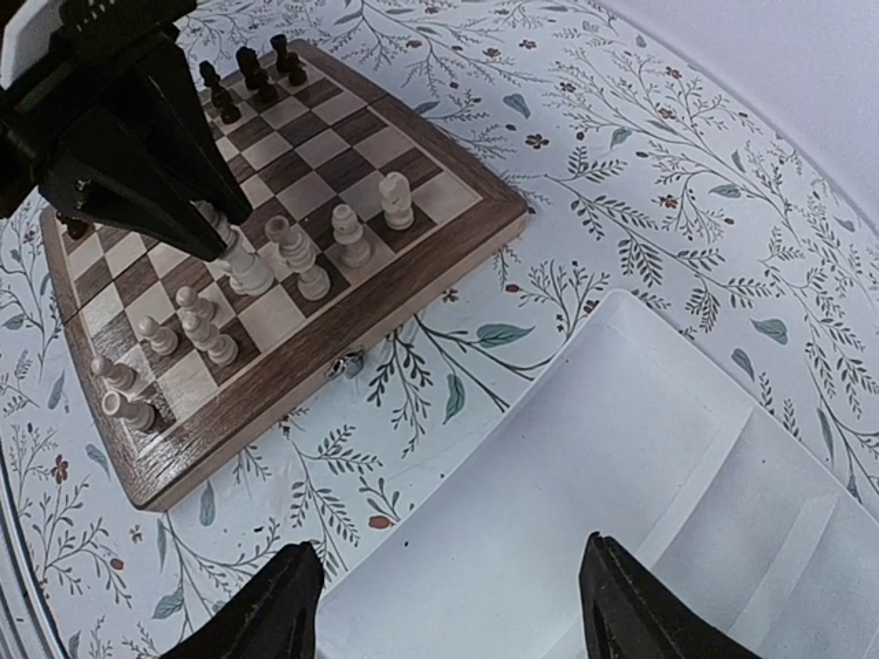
(1) Looking at the gripper, is the white tray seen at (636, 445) off to its left or its right?
(A) left (B) right
Solution: B
(2) Relative to where the hand is now, is the pale pawn seen at (349, 236) left or right?
(A) left (B) right
Solution: A
(3) Please say distance from gripper finger tip until the board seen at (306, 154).
(A) 13.0 centimetres (B) 27.7 centimetres (C) 2.8 centimetres (D) 6.1 centimetres
Solution: B
(4) How far must the jaws travel forward to reach the level of the white tray?
(A) 7.4 centimetres (B) 32.6 centimetres (C) 19.8 centimetres (D) 12.1 centimetres
Solution: D
